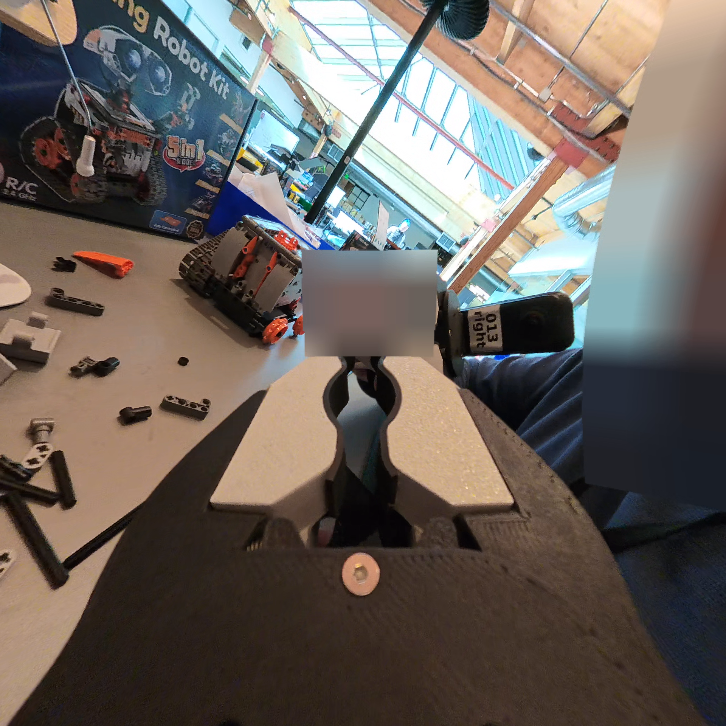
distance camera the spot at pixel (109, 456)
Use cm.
approx. 17.2 cm

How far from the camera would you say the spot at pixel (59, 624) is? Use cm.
approx. 11.6 cm

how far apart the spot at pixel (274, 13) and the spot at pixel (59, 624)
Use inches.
approx. 294.6 in

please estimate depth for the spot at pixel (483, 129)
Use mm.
approx. 4506 mm

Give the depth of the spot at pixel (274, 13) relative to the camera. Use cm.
approx. 484.0 cm

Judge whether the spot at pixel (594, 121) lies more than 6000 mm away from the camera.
no

